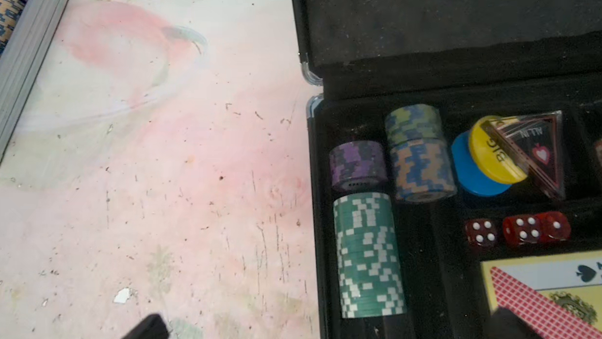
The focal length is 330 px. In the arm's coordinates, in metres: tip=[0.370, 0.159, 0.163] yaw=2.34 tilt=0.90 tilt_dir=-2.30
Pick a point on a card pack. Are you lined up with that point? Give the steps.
Card pack: at (576, 311)
Where the gripper would land if it went straight down: (333, 306)
Offset right in the image ≈ 0.146 m
Offset up in the image ≈ 0.000 m
Image right, in the arm's axes = (cos(yaw), sin(yaw)) = (cos(2.34), sin(2.34)) = (-0.696, 0.718)
Image up, in the arm's axes = (-sin(yaw), cos(yaw)) = (-0.718, -0.696)
Move = offset right × image right + offset up × image up = 0.146 × (-0.696, 0.718) + 0.000 × (-0.718, -0.696) = (-0.102, 0.105) m
New position = tip + move = (0.370, 0.159) + (-0.102, 0.105) = (0.268, 0.264) m
Distance to move = √((-0.102)² + 0.105²) = 0.146 m
Lined up (within 0.02 m)? 0.146 ≥ 0.02, so no
